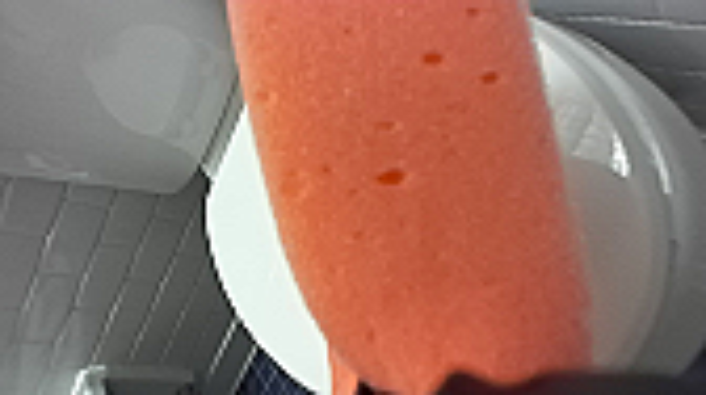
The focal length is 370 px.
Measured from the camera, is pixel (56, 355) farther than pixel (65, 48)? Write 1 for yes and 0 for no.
1
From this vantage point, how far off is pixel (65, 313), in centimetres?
75.2 cm
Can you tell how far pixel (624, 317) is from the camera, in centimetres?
17.1 cm
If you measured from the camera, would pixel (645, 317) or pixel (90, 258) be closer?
Pixel (645, 317)
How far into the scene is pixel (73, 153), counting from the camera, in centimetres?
50.7 cm
